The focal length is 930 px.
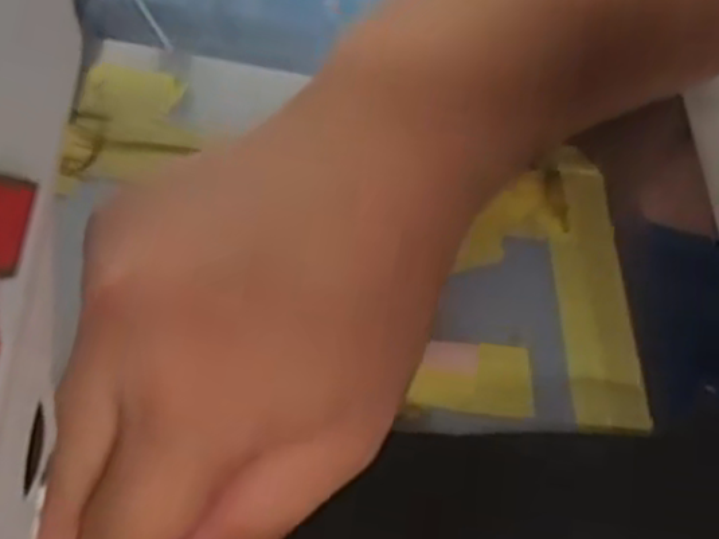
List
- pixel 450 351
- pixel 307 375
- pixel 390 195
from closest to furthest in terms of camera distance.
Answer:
pixel 307 375, pixel 390 195, pixel 450 351

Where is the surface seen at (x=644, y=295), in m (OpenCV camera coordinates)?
(0.128, 0.010, 0.445)

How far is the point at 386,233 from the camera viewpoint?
23.5 cm

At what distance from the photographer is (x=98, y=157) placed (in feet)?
1.086

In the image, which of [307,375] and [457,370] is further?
[457,370]

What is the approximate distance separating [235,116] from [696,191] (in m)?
0.215

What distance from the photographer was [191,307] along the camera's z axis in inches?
8.30

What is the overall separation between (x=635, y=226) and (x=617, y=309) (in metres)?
0.116

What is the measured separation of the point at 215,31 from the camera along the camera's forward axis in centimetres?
37.1

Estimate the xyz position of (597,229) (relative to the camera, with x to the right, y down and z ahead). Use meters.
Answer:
(0.086, -0.016, 0.355)

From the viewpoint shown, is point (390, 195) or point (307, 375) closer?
point (307, 375)

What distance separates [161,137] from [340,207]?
0.131 meters

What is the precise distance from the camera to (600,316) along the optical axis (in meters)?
0.337

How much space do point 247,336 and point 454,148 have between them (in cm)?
8.3

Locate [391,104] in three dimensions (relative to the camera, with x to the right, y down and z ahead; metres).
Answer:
(0.008, -0.045, 0.249)

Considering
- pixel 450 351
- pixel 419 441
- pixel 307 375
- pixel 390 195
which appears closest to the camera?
pixel 307 375

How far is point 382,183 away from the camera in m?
0.242

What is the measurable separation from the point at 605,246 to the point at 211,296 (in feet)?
0.609

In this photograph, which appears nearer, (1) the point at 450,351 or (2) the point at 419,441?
(2) the point at 419,441

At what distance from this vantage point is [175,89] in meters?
0.354

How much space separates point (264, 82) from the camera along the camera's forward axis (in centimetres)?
36.3

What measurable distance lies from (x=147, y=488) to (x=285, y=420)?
3.5 centimetres

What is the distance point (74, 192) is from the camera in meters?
0.323
